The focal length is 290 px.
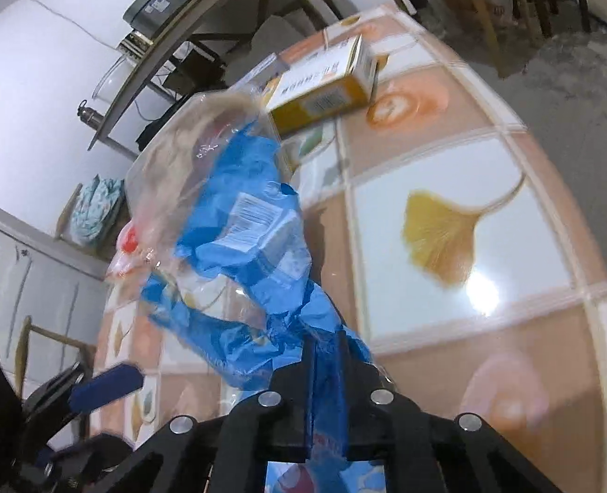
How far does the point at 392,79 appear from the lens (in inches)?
7.35

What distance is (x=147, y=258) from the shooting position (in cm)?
26.7

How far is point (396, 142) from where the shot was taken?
6.08 inches

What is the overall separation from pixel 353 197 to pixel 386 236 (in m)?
0.035

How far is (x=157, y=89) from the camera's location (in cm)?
141.2

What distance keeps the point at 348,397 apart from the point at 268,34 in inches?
59.55

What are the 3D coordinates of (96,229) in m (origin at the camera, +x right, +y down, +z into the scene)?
(-1.138, -0.121, 1.273)

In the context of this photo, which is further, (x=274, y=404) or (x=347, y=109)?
(x=347, y=109)

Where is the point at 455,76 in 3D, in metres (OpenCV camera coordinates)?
(0.101, -0.121, 0.152)

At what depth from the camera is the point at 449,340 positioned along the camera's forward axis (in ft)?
0.303

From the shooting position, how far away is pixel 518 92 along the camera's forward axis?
24.05 inches

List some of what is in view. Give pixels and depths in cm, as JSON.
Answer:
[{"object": "small cardboard box", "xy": [326, 87], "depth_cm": 18.8}, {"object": "crumpled blue plastic wrapper", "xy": [251, 255], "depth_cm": 12.8}, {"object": "tiled table", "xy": [455, 199], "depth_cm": 11.5}]

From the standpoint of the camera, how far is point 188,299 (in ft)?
0.735

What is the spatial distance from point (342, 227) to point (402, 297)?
5.3 cm

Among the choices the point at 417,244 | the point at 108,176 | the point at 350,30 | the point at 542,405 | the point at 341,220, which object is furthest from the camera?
the point at 108,176

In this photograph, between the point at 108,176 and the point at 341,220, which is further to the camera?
the point at 108,176

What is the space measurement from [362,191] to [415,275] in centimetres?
6.0

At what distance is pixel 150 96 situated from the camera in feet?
4.778
